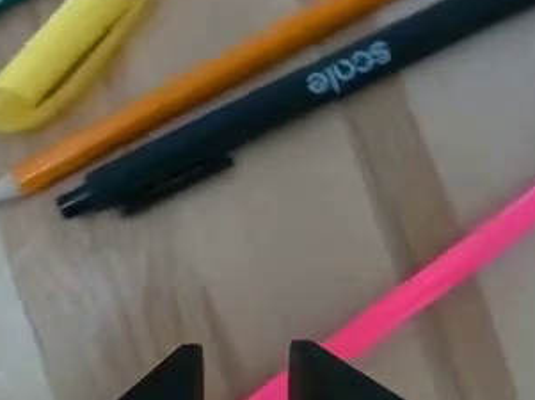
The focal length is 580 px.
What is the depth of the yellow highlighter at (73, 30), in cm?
13.7
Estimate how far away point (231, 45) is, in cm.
13.9
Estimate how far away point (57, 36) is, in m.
0.14
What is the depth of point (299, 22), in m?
0.13
